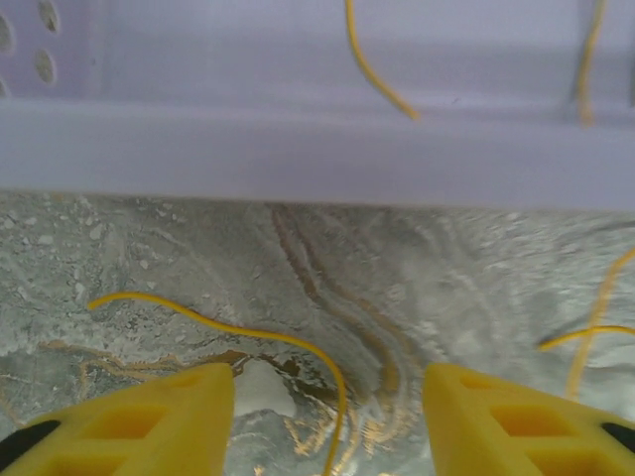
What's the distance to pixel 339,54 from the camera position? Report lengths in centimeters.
~13 cm
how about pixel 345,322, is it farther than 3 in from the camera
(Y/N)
Y
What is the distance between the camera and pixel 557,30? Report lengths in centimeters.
~14 cm
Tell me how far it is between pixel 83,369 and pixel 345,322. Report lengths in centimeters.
~8 cm
